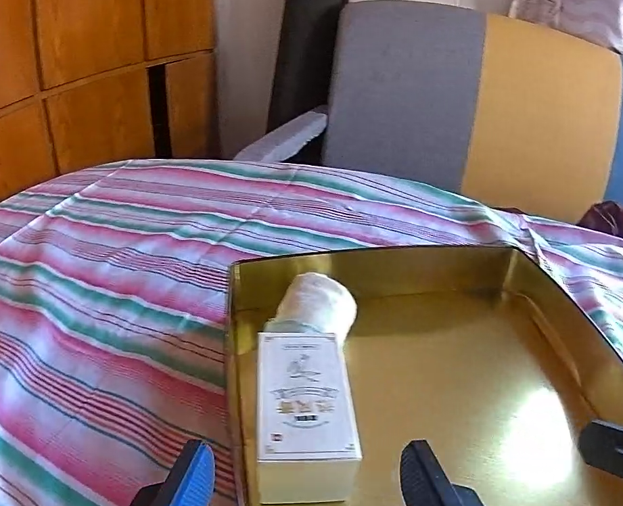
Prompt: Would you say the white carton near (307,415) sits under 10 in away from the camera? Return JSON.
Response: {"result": true}

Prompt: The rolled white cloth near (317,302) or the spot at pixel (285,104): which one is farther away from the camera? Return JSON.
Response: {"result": "spot at pixel (285,104)"}

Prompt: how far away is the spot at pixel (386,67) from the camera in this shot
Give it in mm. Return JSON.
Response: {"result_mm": 1001}

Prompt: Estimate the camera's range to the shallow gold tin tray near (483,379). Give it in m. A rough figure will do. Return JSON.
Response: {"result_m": 0.29}

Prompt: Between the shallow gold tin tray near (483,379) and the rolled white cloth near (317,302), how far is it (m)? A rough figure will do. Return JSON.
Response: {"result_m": 0.14}

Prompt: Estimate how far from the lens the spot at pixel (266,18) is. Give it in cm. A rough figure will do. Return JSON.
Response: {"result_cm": 128}

